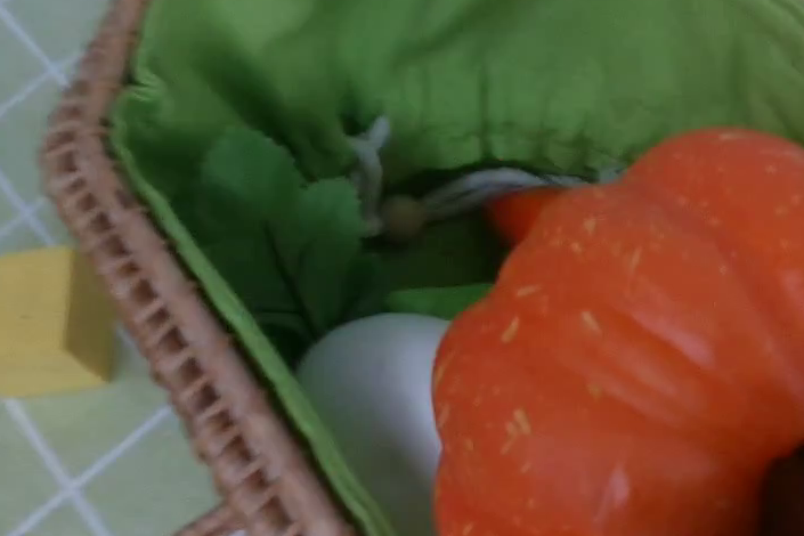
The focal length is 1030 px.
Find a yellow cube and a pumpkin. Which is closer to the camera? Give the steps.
Yellow cube: pixel (33, 330), depth ≈ 32.8 cm
Pumpkin: pixel (606, 358), depth ≈ 11.1 cm
Depths: 11.1 < 32.8
Answer: pumpkin
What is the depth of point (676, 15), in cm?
27.9
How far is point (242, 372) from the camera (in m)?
0.210
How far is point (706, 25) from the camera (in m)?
0.272
